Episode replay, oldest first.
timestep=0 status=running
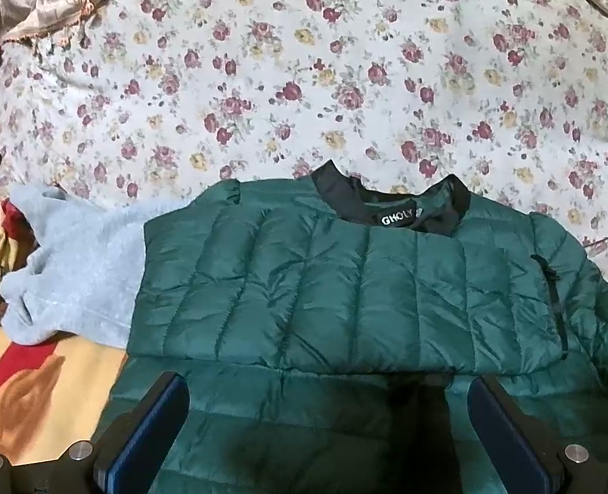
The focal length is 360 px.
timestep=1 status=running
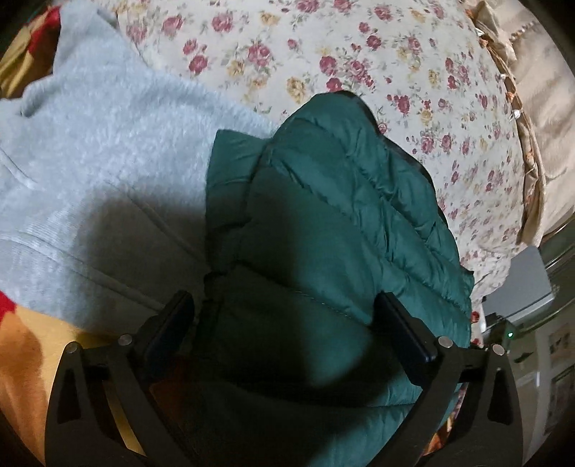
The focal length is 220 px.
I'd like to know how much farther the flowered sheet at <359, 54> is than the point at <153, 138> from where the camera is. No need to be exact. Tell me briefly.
Something like 78 mm.

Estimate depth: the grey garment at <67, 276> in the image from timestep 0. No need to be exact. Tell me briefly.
Maybe 370 mm.

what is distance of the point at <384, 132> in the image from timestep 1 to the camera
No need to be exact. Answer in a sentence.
The point at <384, 132> in the image from timestep 1 sits about 236 mm away.

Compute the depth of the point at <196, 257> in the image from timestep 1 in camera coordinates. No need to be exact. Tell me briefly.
Close to 118 mm.

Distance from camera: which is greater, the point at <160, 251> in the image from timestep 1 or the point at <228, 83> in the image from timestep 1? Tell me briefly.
Farther: the point at <228, 83> in the image from timestep 1

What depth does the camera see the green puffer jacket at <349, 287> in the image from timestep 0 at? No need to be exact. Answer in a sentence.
It's about 285 mm away.

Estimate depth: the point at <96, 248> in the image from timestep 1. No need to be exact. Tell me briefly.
69 mm from the camera.

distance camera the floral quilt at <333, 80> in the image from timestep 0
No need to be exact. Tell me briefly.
417 mm.

